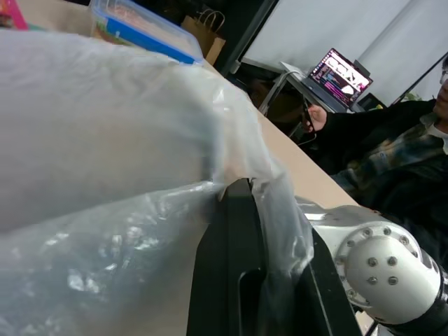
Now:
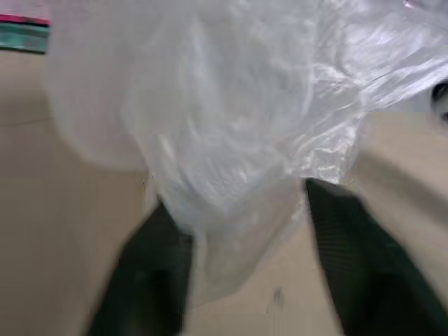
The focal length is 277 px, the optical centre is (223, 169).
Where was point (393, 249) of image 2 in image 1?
on the gripper
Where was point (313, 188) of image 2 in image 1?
on the gripper
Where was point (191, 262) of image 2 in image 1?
on the gripper
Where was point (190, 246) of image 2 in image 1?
on the gripper
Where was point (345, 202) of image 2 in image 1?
on the gripper
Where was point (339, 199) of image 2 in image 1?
on the gripper
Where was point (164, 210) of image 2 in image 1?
on the gripper
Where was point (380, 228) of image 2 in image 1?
on the gripper
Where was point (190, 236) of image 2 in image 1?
on the gripper
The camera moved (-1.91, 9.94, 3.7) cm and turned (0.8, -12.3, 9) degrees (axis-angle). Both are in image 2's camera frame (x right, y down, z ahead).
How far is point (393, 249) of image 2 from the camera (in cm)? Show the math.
Same point in image 1: it moves with the camera, so can't triangulate
Depth by eye ≈ 6.4 cm
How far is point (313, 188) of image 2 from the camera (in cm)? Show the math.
Same point in image 1: it moves with the camera, so can't triangulate
Depth by eye ≈ 8.7 cm
